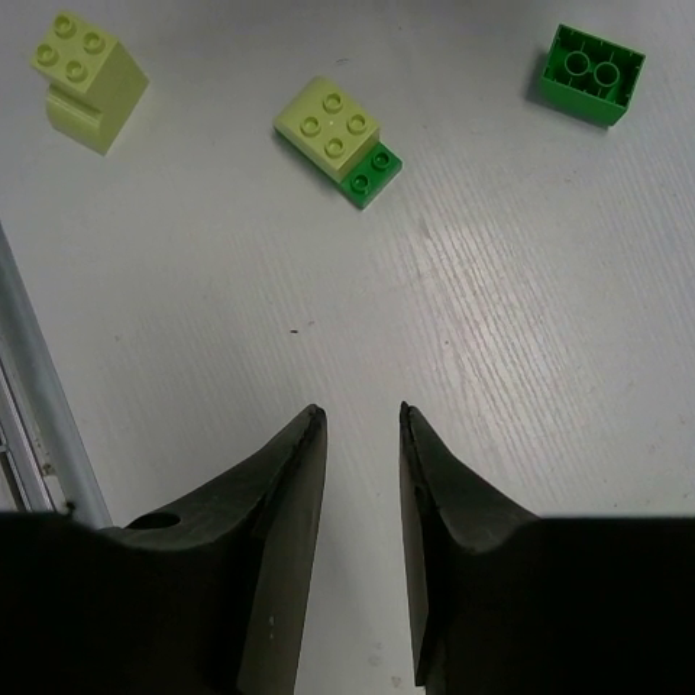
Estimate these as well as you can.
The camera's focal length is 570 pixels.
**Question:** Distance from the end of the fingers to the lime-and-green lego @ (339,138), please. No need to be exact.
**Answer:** Around 17 centimeters to the lime-and-green lego @ (339,138).

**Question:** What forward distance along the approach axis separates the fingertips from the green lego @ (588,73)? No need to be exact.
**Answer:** About 22 centimeters.

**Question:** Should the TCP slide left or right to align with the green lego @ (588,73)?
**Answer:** Right.

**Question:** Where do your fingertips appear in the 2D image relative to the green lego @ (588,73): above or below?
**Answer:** In the 2D image, the fingertips are below the green lego @ (588,73).

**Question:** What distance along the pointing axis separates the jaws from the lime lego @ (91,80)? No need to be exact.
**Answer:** 19 centimeters forward.

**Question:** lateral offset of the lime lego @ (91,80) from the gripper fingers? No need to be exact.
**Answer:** Something like 13 centimeters left.

